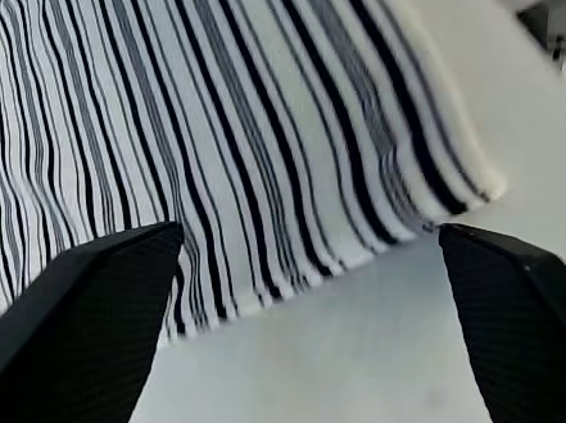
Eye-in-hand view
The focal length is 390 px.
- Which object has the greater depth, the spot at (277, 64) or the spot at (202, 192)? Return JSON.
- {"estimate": "spot at (202, 192)"}
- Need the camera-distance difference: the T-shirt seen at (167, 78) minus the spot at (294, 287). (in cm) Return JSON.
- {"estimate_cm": 4.2}
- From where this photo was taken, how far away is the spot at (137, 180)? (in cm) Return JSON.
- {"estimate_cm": 18.6}
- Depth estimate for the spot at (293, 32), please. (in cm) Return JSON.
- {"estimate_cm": 13.2}
